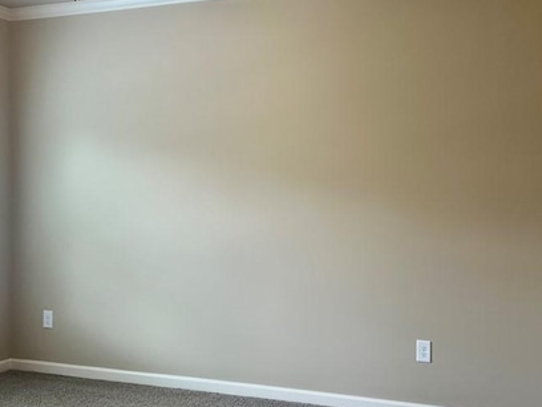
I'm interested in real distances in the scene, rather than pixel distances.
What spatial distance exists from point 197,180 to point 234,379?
4.28ft

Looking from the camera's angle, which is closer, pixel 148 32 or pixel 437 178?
pixel 437 178

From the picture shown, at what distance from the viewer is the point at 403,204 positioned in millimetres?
3285

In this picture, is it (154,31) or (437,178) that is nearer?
(437,178)

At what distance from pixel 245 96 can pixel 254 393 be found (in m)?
1.87

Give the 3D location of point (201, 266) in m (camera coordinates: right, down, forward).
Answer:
(-0.45, 0.41, 3.80)

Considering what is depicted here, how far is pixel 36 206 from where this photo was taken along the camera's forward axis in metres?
4.28

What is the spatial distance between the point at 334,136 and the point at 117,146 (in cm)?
154

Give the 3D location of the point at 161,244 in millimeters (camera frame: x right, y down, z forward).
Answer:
(-727, 270, 3904)

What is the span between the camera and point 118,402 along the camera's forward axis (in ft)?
11.8

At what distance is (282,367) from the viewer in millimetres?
3598

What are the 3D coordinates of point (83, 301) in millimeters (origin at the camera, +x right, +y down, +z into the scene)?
(-1315, 685, 4148)

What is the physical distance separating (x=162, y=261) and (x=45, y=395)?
1.10m

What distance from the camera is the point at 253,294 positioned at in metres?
3.66

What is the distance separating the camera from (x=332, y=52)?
3.43 m

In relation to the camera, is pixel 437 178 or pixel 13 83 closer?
pixel 437 178

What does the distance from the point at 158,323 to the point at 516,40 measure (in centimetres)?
282

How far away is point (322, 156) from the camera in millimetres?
3469

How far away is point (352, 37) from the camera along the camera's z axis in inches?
133

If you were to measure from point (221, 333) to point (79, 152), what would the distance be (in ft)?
5.32

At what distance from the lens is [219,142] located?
146 inches
